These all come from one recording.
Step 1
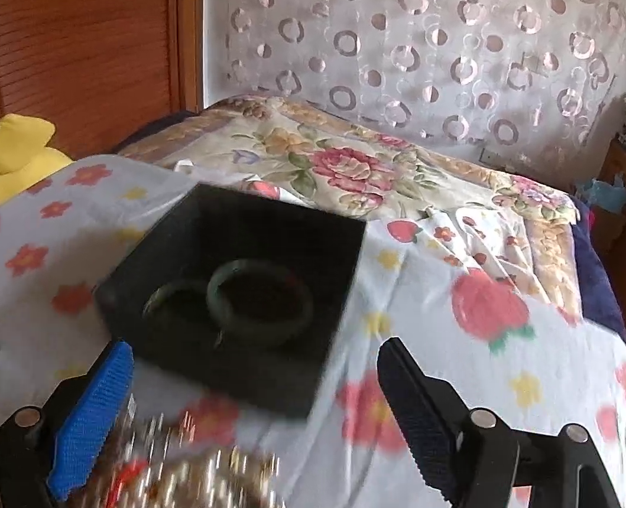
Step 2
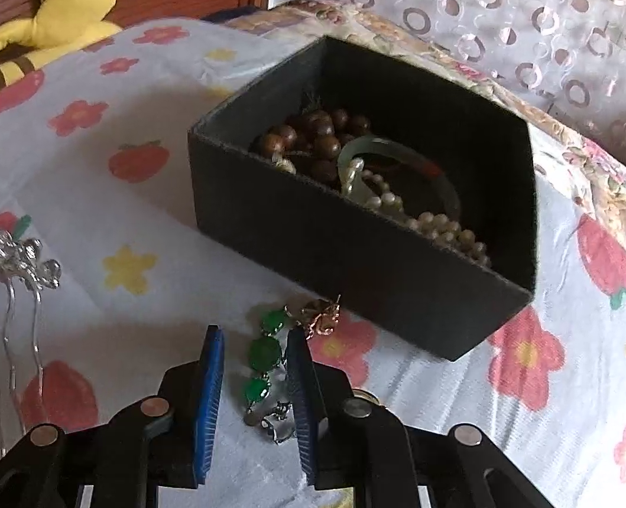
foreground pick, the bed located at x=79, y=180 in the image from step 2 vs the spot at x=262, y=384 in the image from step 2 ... The spot at x=262, y=384 in the image from step 2
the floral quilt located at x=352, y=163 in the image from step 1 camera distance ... 1.05 m
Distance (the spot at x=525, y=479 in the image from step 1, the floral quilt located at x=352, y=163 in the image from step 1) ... 1.04 m
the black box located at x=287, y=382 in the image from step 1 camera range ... 0.16 m
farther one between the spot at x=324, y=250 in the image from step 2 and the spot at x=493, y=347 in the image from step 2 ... The spot at x=493, y=347 in the image from step 2
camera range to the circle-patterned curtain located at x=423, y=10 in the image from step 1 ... 1.47 m
